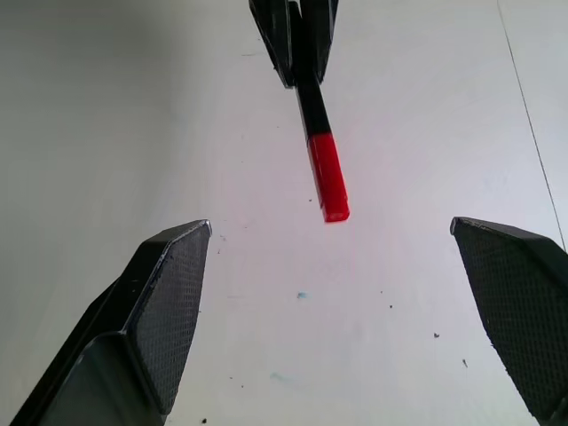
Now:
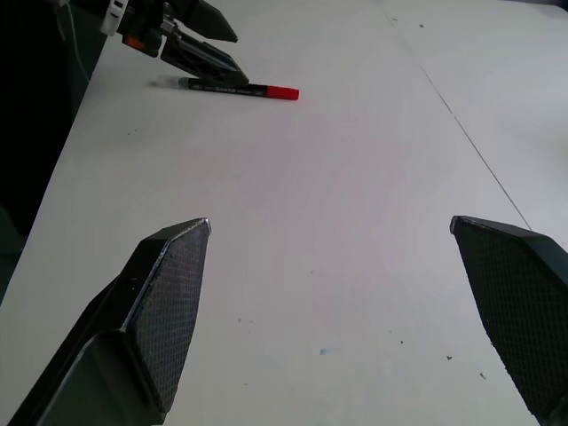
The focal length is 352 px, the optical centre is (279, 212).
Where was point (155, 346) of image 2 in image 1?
on the gripper
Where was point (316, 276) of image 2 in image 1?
[317, 205]
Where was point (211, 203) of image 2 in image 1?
[213, 83]
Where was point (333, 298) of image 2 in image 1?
[330, 235]
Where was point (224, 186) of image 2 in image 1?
[233, 67]
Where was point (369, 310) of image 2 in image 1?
[368, 259]
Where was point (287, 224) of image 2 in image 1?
[298, 134]
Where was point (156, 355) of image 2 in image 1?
on the gripper
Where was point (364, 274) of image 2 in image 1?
[372, 218]
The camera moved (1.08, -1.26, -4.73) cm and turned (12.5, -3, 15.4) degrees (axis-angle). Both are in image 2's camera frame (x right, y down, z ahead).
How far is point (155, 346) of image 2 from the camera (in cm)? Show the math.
Same point in image 1: it moves with the camera, so can't triangulate
Depth ≈ 6.5 cm
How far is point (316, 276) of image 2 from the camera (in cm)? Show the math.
Same point in image 1: (317, 205)
Lens distortion: small
Without the rotation = (317, 205) rotated by (-12.5, 3, -15.4) degrees = (344, 269)
Disparity in x = 344 - 316 = 28 px
Pixels from centre = 344 - 279 = 65 px
Depth = (focal length · move right - pixels from centre · move ahead) / disparity = (352 · 1.08 - 65 · (-4.73)) / 28 = (380.16 - (-307.45)) / 28 = 687.61 / 28 = 24.6 cm
